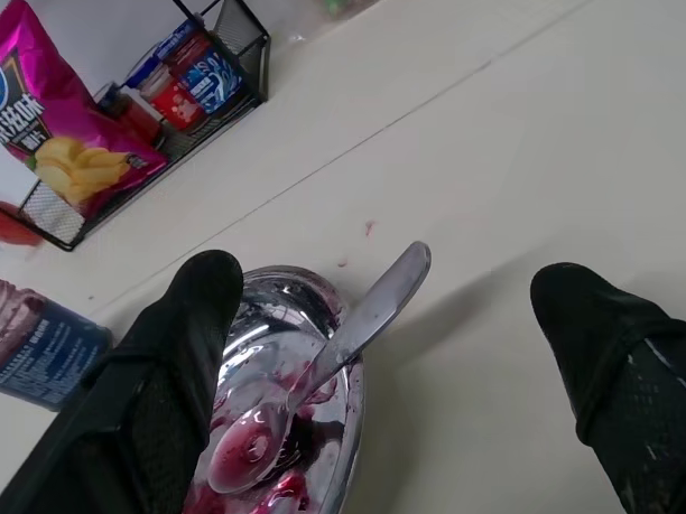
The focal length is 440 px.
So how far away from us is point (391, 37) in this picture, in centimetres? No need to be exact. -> 33 centimetres
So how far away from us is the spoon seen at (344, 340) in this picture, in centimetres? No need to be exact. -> 14 centimetres
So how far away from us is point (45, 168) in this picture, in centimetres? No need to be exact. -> 45 centimetres
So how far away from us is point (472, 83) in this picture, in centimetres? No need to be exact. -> 23 centimetres
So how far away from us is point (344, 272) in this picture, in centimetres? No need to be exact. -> 20 centimetres
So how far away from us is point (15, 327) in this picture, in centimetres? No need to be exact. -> 24 centimetres
